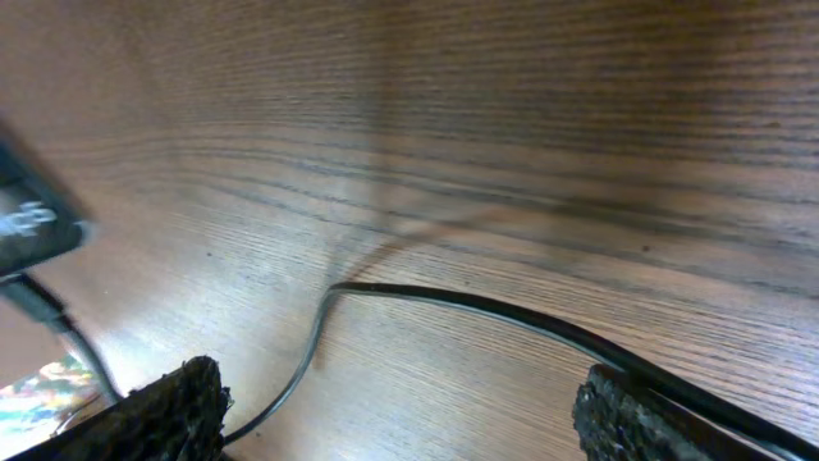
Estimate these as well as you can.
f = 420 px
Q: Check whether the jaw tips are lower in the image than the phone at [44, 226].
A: yes
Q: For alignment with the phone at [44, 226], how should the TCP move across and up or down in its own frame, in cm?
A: 10.8 centimetres left; 2.1 centimetres up
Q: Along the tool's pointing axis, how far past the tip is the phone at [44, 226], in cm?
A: 3.9 centimetres
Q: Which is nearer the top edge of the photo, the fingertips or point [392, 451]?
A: the fingertips
